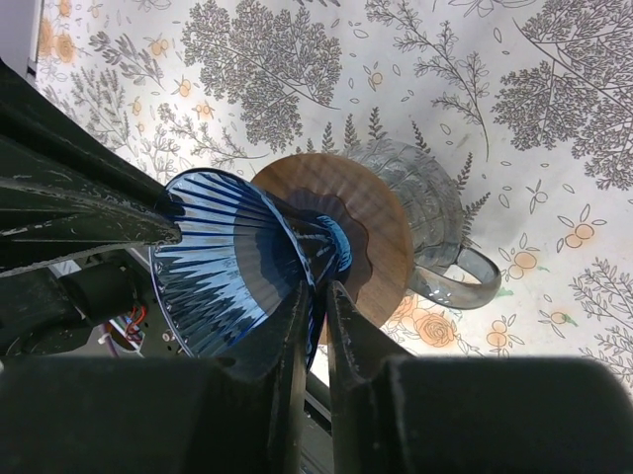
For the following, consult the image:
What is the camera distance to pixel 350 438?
0.06m

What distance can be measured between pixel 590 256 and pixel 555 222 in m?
0.03

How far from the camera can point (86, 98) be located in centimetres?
41.1

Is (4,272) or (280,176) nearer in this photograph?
(4,272)

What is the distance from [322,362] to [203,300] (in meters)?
0.19

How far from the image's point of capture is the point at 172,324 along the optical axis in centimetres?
17.7

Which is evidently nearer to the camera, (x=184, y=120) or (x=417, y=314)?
(x=417, y=314)

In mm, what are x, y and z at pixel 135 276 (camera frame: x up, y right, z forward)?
(-40, -209, 435)

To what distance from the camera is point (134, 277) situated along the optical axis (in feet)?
1.43

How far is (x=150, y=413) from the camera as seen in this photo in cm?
3.1

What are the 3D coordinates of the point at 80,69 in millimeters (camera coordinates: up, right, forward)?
(181, -253, 404)

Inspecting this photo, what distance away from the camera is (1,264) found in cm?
14.8

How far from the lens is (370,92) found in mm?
269

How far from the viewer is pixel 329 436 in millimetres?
367

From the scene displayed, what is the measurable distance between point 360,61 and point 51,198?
21.3 cm

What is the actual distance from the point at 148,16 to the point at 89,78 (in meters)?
0.11

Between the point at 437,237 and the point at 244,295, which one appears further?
the point at 437,237

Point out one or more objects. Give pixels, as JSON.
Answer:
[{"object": "clear glass mug", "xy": [435, 207]}]
